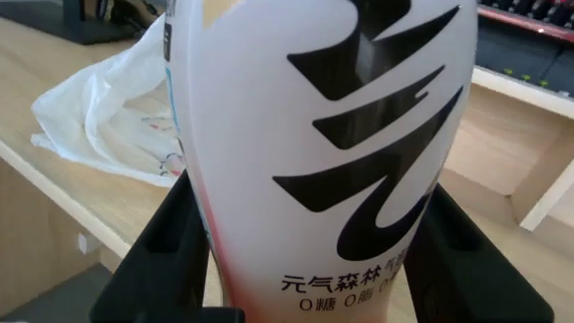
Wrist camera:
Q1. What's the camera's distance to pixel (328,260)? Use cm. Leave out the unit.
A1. 8

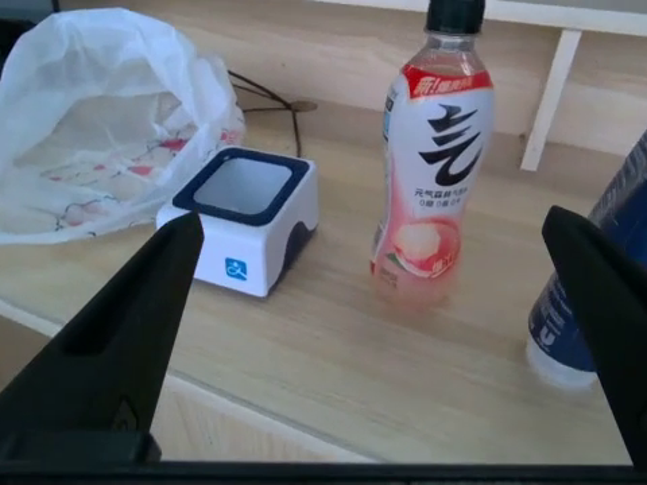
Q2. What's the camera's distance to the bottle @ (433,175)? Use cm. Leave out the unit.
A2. 26

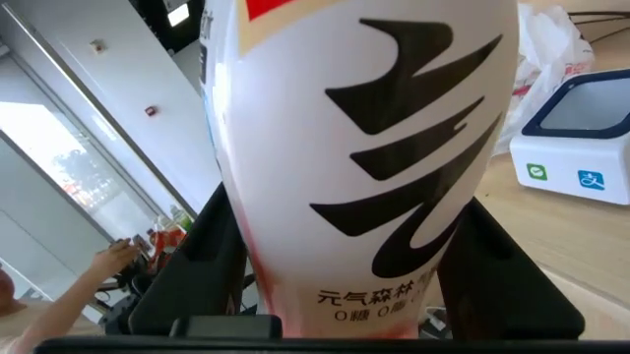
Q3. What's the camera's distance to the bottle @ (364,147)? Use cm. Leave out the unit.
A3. 6

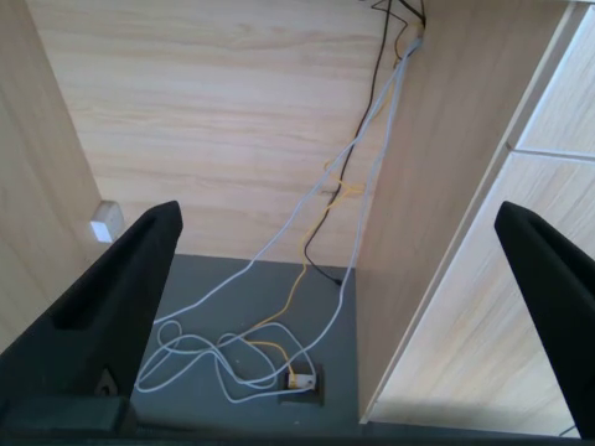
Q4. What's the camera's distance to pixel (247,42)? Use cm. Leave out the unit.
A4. 81

